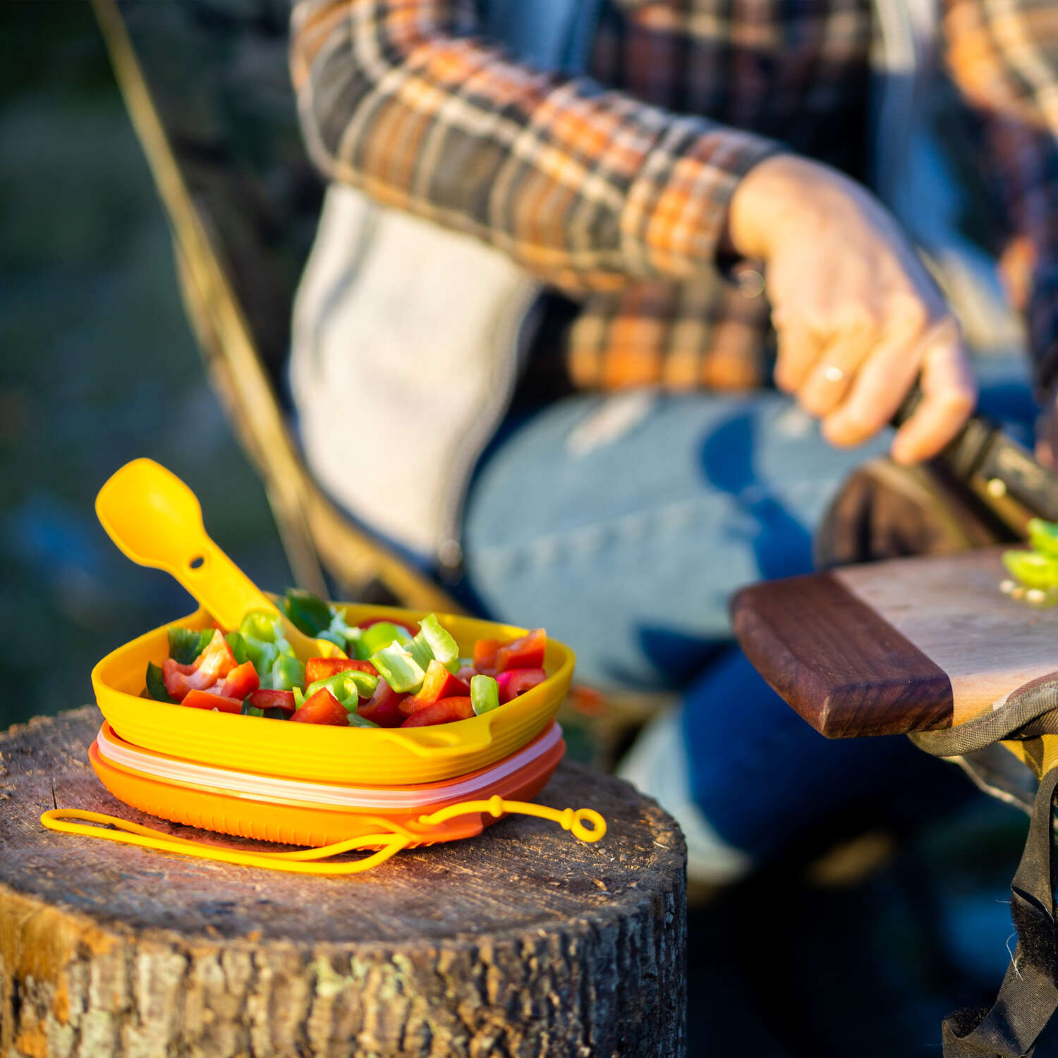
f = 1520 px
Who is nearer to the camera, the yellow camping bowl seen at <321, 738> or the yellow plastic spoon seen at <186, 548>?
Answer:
the yellow camping bowl
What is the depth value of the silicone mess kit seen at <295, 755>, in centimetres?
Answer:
55.4 centimetres
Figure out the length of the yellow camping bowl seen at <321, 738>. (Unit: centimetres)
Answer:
16.6 centimetres
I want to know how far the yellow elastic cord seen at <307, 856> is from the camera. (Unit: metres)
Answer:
0.572 metres
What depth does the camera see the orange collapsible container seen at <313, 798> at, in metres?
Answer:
0.561 metres
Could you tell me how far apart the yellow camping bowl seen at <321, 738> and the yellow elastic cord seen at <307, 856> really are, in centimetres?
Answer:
5.3 centimetres
